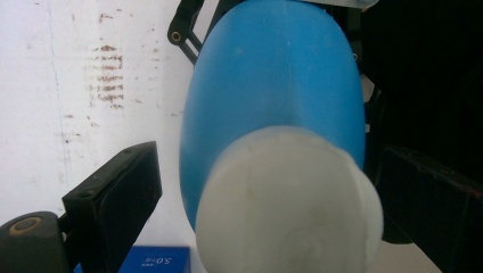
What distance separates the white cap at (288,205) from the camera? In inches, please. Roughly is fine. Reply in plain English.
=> It's 2 in away.
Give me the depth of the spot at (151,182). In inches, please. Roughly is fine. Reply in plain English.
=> I'd estimate 4 in.
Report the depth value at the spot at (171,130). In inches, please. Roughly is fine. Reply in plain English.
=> Depth: 12 in.
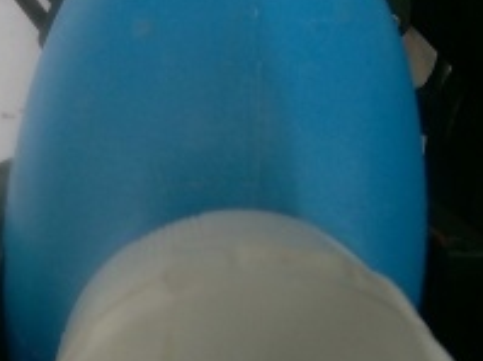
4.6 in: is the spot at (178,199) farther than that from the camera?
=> No.
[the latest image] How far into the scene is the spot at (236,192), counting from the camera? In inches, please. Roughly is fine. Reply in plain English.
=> The depth is 3 in.
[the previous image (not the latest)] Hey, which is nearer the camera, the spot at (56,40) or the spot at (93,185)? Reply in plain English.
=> That's the spot at (93,185).
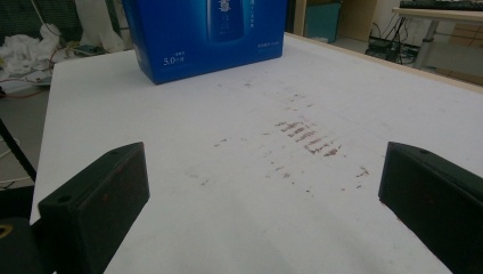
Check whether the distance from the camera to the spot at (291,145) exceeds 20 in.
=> No.
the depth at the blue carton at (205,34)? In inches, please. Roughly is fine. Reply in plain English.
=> That's 17 in.
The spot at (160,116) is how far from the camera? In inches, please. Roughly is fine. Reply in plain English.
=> It's 13 in away.
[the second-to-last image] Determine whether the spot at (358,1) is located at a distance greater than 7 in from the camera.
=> No.
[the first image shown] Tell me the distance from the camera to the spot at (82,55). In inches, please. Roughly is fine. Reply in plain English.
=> It's 11 in away.
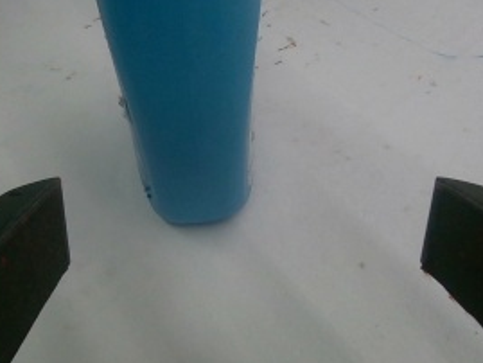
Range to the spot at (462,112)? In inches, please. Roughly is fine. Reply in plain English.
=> The spot at (462,112) sits about 11 in away.
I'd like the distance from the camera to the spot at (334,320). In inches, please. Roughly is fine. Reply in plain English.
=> 8 in, roughly.
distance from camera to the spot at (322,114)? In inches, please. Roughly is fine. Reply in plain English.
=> About 11 in.
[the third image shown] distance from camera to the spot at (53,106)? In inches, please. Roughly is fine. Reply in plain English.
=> About 15 in.
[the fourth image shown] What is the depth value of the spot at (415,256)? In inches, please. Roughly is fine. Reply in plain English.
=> 8 in.
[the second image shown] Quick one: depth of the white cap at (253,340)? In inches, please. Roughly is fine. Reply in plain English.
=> Depth: 2 in.
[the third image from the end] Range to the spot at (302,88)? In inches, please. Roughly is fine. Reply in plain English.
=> About 3 in from the camera.
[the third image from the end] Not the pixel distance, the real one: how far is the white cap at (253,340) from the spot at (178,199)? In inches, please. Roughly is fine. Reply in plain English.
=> Just about 1 in.
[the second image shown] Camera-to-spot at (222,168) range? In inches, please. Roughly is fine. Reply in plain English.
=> I'd say 3 in.
